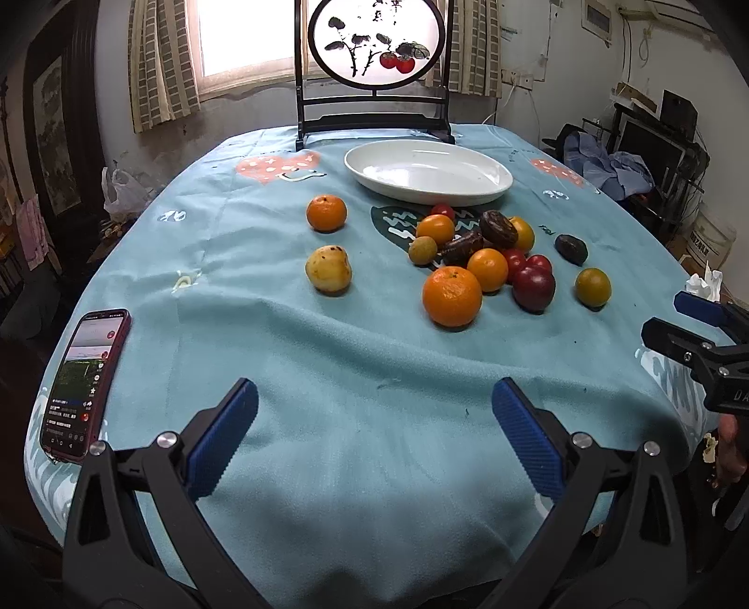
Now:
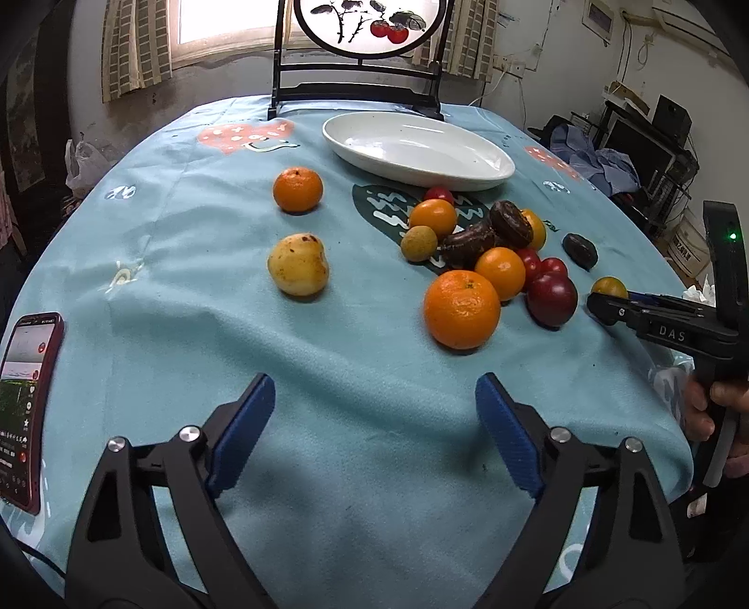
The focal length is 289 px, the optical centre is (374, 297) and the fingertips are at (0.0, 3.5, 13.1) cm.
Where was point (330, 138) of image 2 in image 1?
[351, 169]
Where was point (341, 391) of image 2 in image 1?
[357, 350]
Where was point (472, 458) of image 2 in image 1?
[457, 403]
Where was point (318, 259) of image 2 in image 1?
[343, 263]
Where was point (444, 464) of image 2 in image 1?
[435, 406]
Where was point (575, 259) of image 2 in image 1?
[565, 256]
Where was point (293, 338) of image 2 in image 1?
[325, 316]
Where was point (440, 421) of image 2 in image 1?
[428, 370]
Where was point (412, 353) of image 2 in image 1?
[413, 328]
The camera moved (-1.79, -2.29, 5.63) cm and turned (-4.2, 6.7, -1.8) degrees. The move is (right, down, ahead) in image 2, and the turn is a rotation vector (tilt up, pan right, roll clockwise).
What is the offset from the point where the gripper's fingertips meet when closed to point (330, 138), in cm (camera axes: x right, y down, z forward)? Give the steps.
In image 1: (351, 169)
Lens distortion: too large to triangulate
Depth by eye ≈ 27.9 cm
Right of the camera ≈ -4.8 cm
Down from the camera ≈ -17.3 cm
Offset = (right, down, depth) − fingertips = (-4.8, -17.3, 27.9) − (0.0, 3.5, 13.1) = (-4.8, -20.8, 14.8) cm
Would closing now pinch that exact spot? no
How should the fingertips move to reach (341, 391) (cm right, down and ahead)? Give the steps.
In image 1: (357, 350)
Lens distortion: small
Without the rotation = (357, 350) rotated by (4.2, -6.7, 1.8) degrees = (322, 328)
Shift in y = 328 − 391 = -63 px
Pixels from centre = 328 − 297 = 31 px
Depth = (focal length × move down − pixels from centre × move ahead) ÷ shift = (289 × (-2.29) − 31 × 5.63) ÷ (-63) = (-661.81 − 174.53) ÷ (-63) = -836.34 ÷ (-63) = 13.3 cm
Right of the camera ≈ -1.6 cm
Down from the camera ≈ 4.6 cm
Offset = (right, down, depth) − fingertips = (-1.6, 4.6, 13.3) − (0.0, 3.5, 13.1) = (-1.6, 1.1, 0.2) cm
Would closing now pinch that exact spot? maybe
